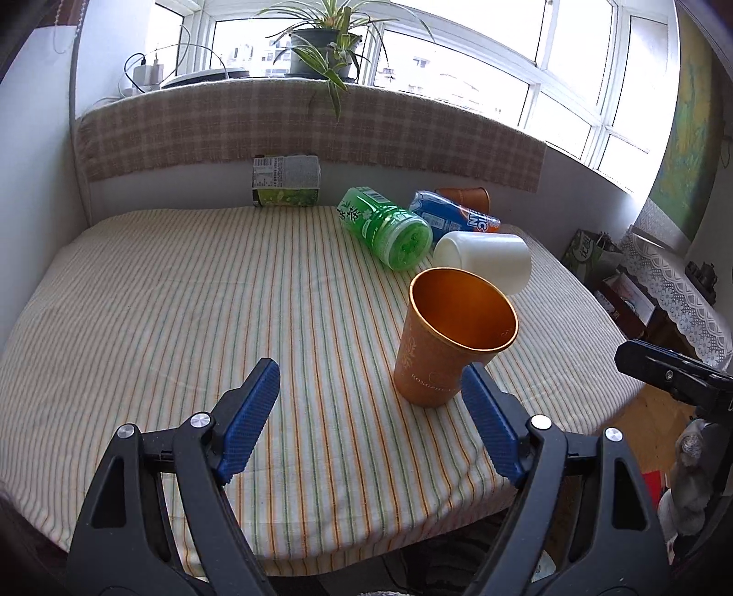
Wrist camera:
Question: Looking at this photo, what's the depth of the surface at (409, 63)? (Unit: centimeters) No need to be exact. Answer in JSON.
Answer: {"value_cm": 95}

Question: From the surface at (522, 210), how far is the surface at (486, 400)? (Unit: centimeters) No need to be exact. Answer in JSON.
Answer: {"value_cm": 64}

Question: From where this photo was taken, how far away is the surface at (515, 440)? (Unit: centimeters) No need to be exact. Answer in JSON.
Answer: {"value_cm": 7}

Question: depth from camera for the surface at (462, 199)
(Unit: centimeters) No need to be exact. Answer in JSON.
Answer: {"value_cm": 42}

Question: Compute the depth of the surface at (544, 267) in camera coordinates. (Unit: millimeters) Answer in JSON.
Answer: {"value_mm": 416}

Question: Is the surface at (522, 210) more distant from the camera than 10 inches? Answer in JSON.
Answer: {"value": true}

